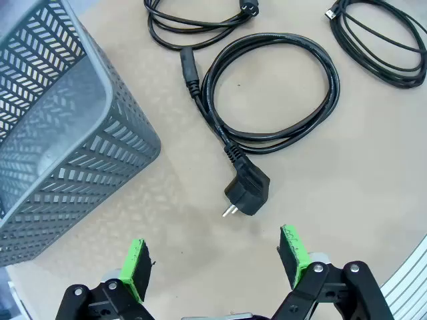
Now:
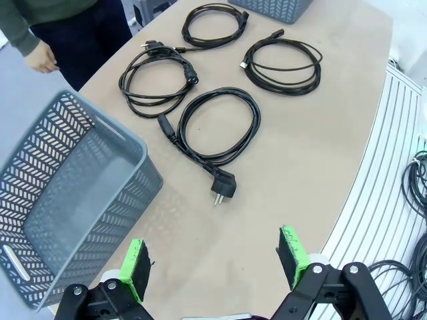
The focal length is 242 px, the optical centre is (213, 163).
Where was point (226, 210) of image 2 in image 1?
[240, 226]
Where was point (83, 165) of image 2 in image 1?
[68, 96]
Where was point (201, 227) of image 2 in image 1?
[194, 237]
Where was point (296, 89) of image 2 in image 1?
[395, 75]
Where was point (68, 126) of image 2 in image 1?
[58, 42]
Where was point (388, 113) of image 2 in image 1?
out of view
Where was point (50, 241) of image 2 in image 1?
[13, 185]
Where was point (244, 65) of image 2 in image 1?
[331, 15]
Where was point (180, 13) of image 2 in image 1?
out of view
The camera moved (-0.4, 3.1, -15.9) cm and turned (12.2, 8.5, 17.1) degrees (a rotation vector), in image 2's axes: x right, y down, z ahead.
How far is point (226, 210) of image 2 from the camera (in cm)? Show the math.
Same point in image 1: (240, 226)
Lens distortion: small
With the camera's turn undone = (240, 226) rotated by (-12.2, -8.5, -17.1) degrees = (232, 277)
Parallax in y = 277 − 210 = 67 px
Pixels from centre = 277 − 163 = 114 px
Depth = (focal length × move down − pixels from centre × move ahead) / parallax = (242 × 3.1 − 114 × (-15.9)) / 67 = (750.2 − (-1812.6)) / 67 = 2562.8 / 67 = 38.3 cm
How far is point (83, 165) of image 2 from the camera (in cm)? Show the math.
Same point in image 1: (68, 96)
Lens distortion: too large to triangulate
Depth by eye ≈ 41.8 cm
